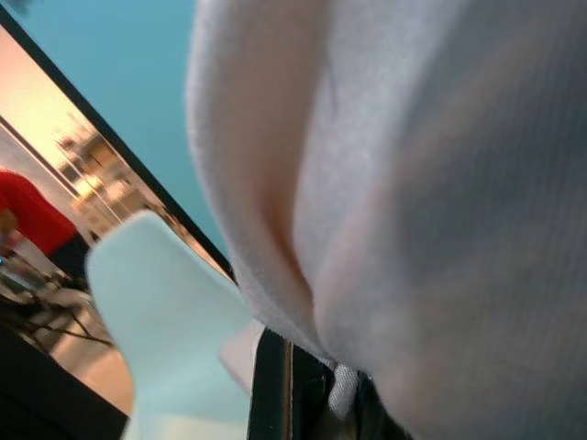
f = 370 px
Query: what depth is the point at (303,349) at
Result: approximately 6.9 centimeters
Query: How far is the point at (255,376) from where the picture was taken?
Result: approximately 6.7 centimeters
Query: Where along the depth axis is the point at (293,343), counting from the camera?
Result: approximately 7.0 centimeters
